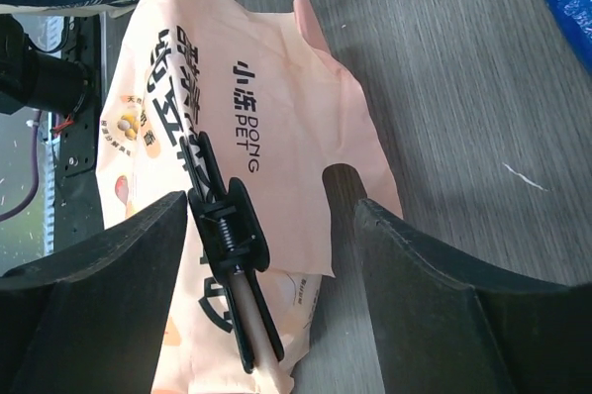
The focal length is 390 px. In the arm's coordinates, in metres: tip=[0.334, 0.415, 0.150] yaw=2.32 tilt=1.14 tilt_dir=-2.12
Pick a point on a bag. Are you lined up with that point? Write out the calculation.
Bag: at (210, 66)
Going straight down, the gripper lands at: (269, 202)
Offset right in the picture ≈ -0.046 m
Offset up in the picture ≈ 0.072 m
Picture right, in the arm's axes = (cos(yaw), sin(yaw)) = (cos(2.32), sin(2.32)) = (-0.681, 0.732)
Picture up, in the arm's axes = (-sin(yaw), cos(yaw)) = (-0.732, -0.681)
Move = offset right × picture right + offset up × picture up = -0.046 × (-0.681, 0.732) + 0.072 × (-0.732, -0.681) = (-0.021, -0.083) m
New position = tip + move = (0.334, 0.415) + (-0.021, -0.083) = (0.313, 0.332) m
Distance to move = √((-0.021)² + (-0.083)²) = 0.086 m
Lined up (within 0.02 m)? 0.086 ≥ 0.02, so no
